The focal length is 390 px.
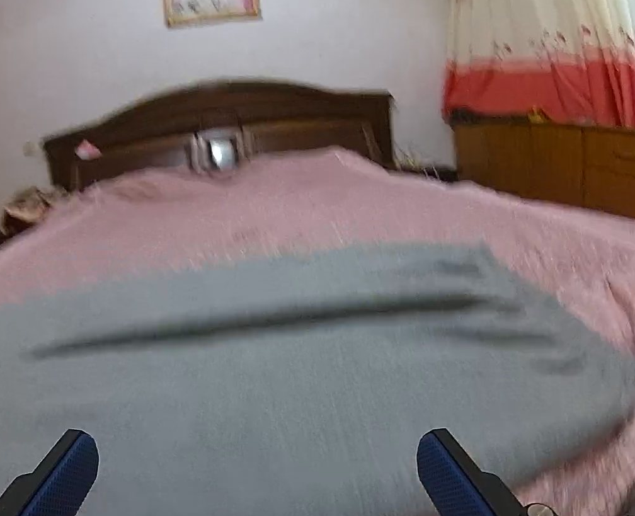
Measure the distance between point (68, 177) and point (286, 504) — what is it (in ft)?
8.383

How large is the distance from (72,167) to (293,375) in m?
2.463

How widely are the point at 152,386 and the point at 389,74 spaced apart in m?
2.740

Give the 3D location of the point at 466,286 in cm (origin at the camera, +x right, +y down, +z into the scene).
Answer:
(13.3, 2.2, 33.2)

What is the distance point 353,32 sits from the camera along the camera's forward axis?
2392mm

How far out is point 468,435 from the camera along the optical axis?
0.577ft

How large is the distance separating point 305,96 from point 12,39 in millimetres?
2107

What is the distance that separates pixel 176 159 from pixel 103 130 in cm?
52.1

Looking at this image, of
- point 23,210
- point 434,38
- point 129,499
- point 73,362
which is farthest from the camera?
point 434,38

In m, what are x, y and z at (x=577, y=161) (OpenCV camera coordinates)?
(1.314, -0.537, 1.625)

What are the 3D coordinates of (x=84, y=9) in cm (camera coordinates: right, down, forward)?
(-143.0, -177.4, 190.6)

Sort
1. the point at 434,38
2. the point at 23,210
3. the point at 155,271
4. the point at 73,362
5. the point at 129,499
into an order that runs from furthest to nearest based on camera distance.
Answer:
the point at 434,38 > the point at 23,210 > the point at 155,271 > the point at 73,362 > the point at 129,499

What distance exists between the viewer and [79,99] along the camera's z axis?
6.729 ft

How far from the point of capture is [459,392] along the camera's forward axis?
0.211 m

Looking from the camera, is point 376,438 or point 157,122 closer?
point 376,438

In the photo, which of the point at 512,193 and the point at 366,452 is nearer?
the point at 366,452

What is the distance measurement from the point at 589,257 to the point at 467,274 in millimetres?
215

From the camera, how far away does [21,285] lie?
20.36 inches

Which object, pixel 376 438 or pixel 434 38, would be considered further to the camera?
pixel 434 38

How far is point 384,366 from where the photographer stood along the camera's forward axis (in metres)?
0.242

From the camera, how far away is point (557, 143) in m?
1.748

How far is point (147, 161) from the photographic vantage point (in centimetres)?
218.1

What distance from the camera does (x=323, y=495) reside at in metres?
0.151
